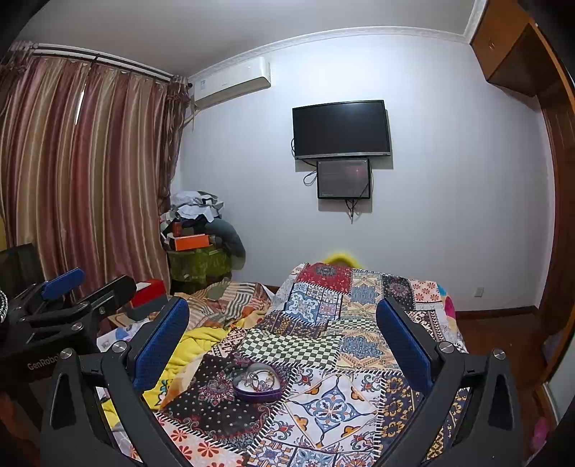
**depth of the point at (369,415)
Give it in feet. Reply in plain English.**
0.9 feet, roughly.

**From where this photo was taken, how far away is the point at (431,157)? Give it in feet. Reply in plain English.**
Somewhere near 4.1 feet.

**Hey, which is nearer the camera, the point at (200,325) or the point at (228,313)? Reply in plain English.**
Closer: the point at (200,325)

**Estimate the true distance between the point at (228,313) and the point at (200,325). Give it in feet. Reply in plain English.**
Close to 0.8 feet.

